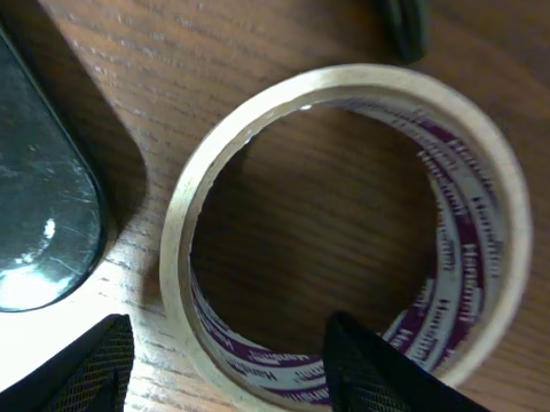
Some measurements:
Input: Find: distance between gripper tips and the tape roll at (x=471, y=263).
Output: 2.8 inches
